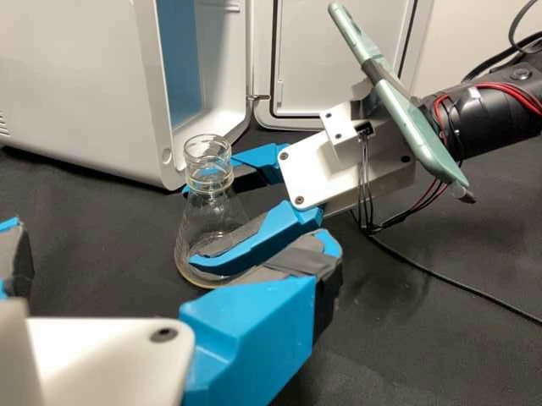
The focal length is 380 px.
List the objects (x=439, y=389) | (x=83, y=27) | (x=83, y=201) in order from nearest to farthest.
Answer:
1. (x=439, y=389)
2. (x=83, y=27)
3. (x=83, y=201)

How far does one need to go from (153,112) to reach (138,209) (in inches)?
4.49

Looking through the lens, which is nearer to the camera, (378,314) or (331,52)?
(378,314)

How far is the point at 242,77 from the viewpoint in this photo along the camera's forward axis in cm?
58.4

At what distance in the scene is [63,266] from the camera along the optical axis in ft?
1.176

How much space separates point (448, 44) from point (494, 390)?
62.5 centimetres

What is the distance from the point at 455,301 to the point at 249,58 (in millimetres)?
430

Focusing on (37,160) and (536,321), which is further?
(37,160)

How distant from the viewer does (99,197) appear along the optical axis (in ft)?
1.492

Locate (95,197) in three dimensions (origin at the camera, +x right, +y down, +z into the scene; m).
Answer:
(-0.207, -0.008, 0.454)

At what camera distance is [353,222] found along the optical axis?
0.428m

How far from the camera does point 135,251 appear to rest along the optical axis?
1.237ft

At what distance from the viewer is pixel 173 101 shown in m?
0.568

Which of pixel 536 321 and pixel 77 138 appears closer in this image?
pixel 536 321

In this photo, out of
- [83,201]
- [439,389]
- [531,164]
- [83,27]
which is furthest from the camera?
[531,164]

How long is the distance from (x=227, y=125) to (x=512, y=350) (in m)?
0.452

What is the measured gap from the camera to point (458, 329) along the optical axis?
12.24 inches

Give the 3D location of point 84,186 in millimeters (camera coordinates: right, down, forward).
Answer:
(-229, -22, 473)

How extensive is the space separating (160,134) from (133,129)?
0.030 m

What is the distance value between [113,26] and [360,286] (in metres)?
0.328

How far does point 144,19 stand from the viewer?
0.344 m

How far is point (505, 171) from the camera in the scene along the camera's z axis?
536mm

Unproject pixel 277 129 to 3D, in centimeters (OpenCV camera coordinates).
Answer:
(1.3, -12.5, 63.5)
